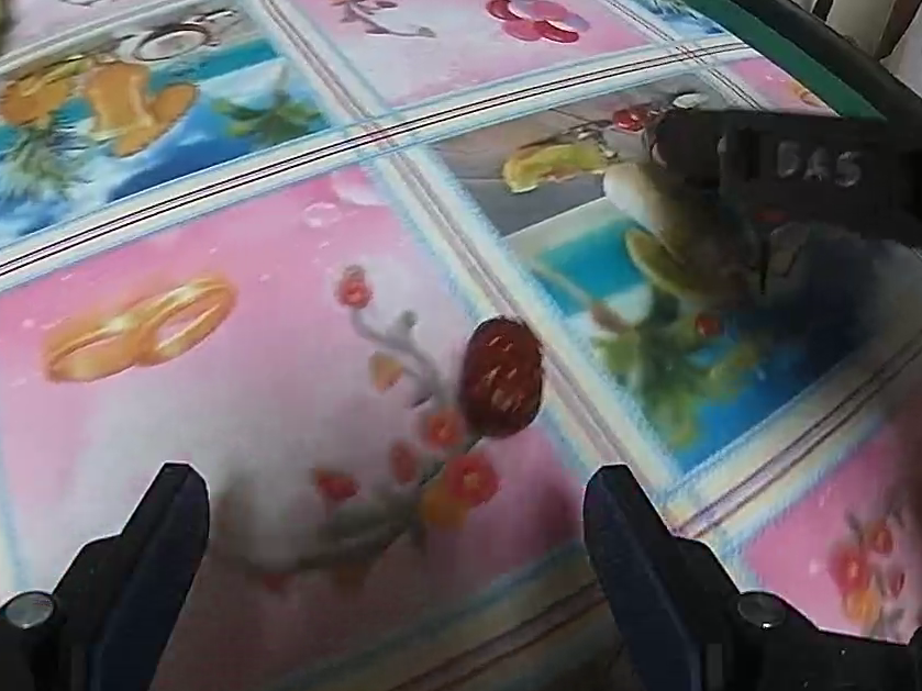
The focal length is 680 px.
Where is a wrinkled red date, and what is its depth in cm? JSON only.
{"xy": [503, 359], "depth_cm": 14.2}
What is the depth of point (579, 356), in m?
0.160
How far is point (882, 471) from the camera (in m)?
0.135
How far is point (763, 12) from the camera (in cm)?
27.8
